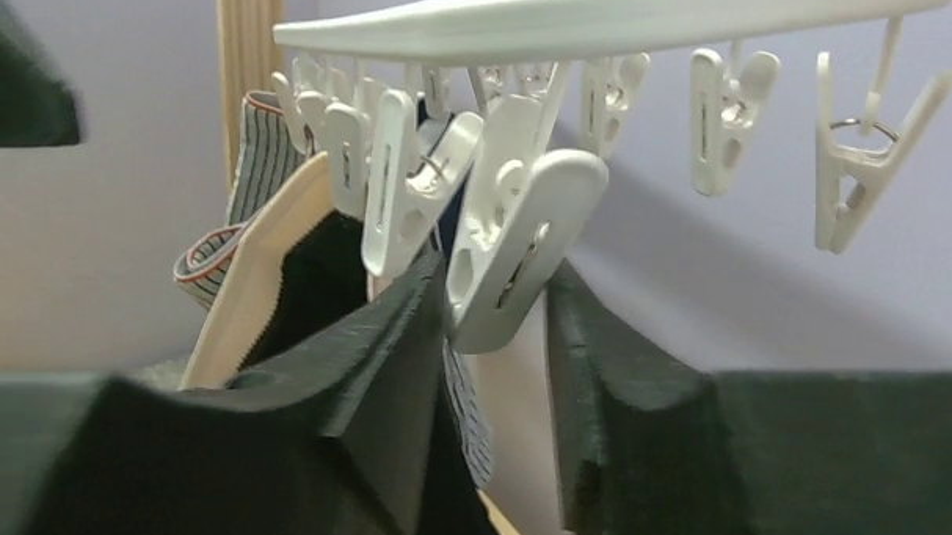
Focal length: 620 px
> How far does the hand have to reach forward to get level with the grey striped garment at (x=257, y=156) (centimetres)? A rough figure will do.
15 centimetres.
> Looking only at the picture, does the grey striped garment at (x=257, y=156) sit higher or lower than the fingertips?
Higher.
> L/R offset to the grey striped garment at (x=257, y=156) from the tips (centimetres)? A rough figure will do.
Left by 14 centimetres.
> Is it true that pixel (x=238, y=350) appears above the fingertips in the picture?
No.
